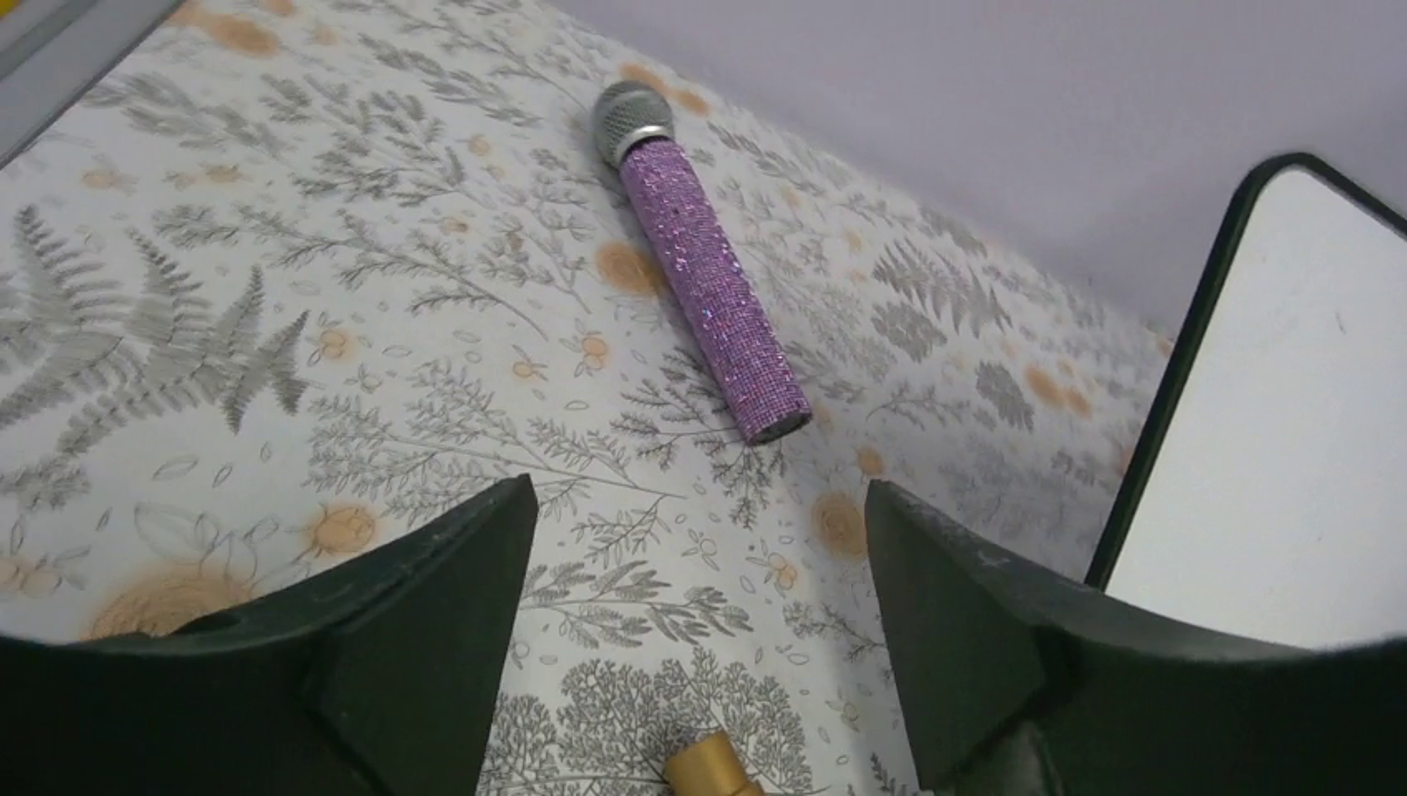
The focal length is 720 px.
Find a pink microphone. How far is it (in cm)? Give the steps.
Location: (632, 116)
Edge pixels: (668, 274), (729, 245)
Size in pixels = √((729 - 668)² + (274 - 245)²) = 68 px
Real size ≈ 3.7 cm
Distance = focal length · real size / size in pixels = 720 · 3.7 / 68 = 39.2 cm
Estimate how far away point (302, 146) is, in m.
0.335
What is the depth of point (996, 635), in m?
0.083
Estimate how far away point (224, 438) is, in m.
0.247
